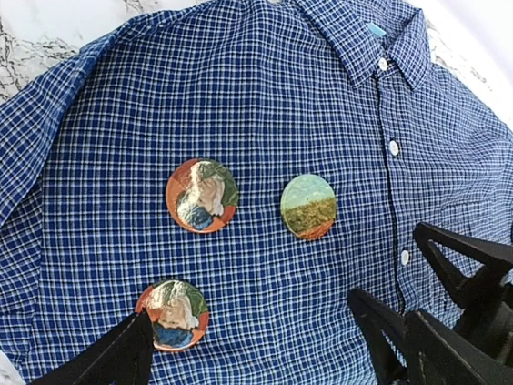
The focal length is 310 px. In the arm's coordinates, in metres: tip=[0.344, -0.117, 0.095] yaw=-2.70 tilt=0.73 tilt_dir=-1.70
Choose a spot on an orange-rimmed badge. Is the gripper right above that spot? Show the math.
Orange-rimmed badge: pixel (201, 188)
Going straight down, the gripper lands at: (213, 285)
Error right in the picture: about -0.008 m
Error up in the picture: about 0.057 m
Picture right, in the arm's axes = (cos(yaw), sin(yaw)) = (cos(-2.70), sin(-2.70)) = (-0.904, -0.427)
Picture up, in the arm's axes = (-sin(yaw), cos(yaw)) = (0.427, -0.904)
Move = error right * picture right + error up * picture up = -0.008 * (-0.904, -0.427) + 0.057 * (0.427, -0.904) = (0.032, -0.048) m
New position = tip + move = (0.344, -0.117) + (0.032, -0.048) = (0.376, -0.165) m
Distance to move = sqrt(0.032^2 + (-0.048)^2) = 0.058 m
Lined up (within 0.02 m)? 0.058 >= 0.02, so no
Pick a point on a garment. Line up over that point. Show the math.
Garment: pixel (280, 91)
Going straight down, the gripper lands at: (213, 285)
Error right in the picture: about 0.046 m
Error up in the picture: about 0.127 m
Picture right, in the arm's axes = (cos(yaw), sin(yaw)) = (cos(-2.70), sin(-2.70)) = (-0.904, -0.427)
Picture up, in the arm's axes = (-sin(yaw), cos(yaw)) = (0.427, -0.904)
Move = error right * picture right + error up * picture up = 0.046 * (-0.904, -0.427) + 0.127 * (0.427, -0.904) = (0.013, -0.134) m
New position = tip + move = (0.344, -0.117) + (0.013, -0.134) = (0.357, -0.251) m
Distance to move = sqrt(0.013^2 + (-0.134)^2) = 0.135 m
Lined up before the move (within 0.02 m)? 0.135 >= 0.02, so no
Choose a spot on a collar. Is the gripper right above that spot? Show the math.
Collar: pixel (338, 3)
Going straight down, the gripper lands at: (213, 285)
Error right in the picture: about 0.093 m
Error up in the picture: about 0.214 m
Picture right, in the arm's axes = (cos(yaw), sin(yaw)) = (cos(-2.70), sin(-2.70)) = (-0.904, -0.427)
Picture up, in the arm's axes = (-sin(yaw), cos(yaw)) = (0.427, -0.904)
Move = error right * picture right + error up * picture up = 0.093 * (-0.904, -0.427) + 0.214 * (0.427, -0.904) = (0.007, -0.233) m
New position = tip + move = (0.344, -0.117) + (0.007, -0.233) = (0.351, -0.350) m
Distance to move = sqrt(0.007^2 + (-0.233)^2) = 0.233 m
Lined up (within 0.02 m)? 0.233 >= 0.02, so no
